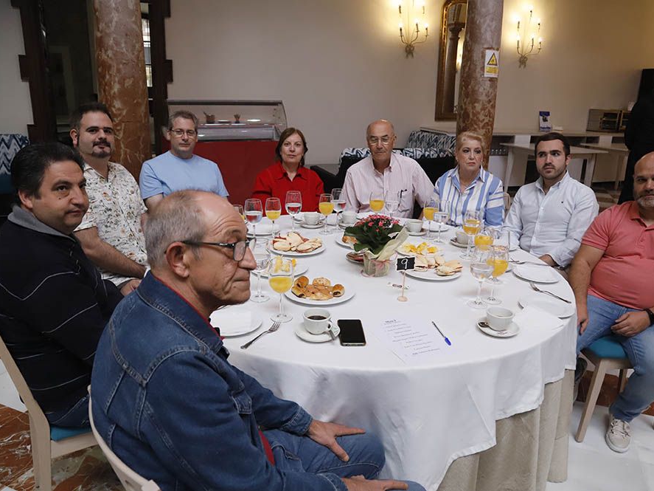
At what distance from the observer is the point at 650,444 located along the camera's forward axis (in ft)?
7.20

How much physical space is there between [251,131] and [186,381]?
484 cm

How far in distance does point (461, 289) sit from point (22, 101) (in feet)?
19.1

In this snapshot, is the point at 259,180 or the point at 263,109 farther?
the point at 263,109

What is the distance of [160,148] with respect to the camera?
6112 mm

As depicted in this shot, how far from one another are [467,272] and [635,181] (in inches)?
38.7

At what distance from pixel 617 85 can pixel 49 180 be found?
9.98 meters

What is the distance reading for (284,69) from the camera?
21.9 feet

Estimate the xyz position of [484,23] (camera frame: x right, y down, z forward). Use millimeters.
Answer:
(1454, -2048, 4409)

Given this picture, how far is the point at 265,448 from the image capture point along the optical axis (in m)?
1.23

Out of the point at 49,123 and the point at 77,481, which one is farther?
the point at 49,123

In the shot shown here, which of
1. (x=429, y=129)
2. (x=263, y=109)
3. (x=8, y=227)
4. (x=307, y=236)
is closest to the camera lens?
(x=8, y=227)

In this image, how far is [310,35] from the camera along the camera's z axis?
6698mm

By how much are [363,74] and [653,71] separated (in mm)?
5674

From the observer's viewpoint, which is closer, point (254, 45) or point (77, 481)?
point (77, 481)

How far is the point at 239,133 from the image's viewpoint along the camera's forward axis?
5.39 m

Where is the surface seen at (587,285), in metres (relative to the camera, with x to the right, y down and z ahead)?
(1.30, 0.20, 2.35)

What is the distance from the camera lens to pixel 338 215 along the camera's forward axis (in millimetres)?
2718

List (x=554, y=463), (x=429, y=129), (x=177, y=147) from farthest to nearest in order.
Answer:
(x=429, y=129) > (x=177, y=147) > (x=554, y=463)

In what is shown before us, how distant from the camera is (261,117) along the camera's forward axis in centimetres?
561

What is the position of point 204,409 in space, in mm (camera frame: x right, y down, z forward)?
(-230, 308, 914)

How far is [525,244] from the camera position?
116 inches

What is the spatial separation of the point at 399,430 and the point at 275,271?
0.65 metres
